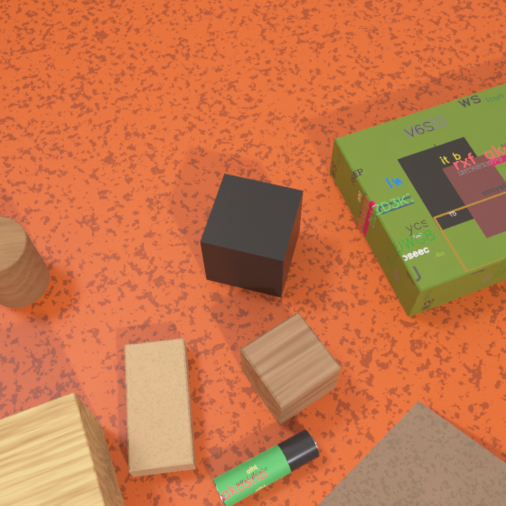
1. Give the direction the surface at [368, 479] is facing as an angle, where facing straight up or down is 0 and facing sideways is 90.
Roughly 21 deg
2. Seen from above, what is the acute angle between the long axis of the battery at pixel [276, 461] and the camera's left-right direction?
Roughly 28 deg
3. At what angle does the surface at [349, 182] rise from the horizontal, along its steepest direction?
Roughly 90 deg
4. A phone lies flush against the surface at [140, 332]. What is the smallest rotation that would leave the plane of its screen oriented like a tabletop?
Roughly 0 deg
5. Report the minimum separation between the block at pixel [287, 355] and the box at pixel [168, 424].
Roughly 0.027 m
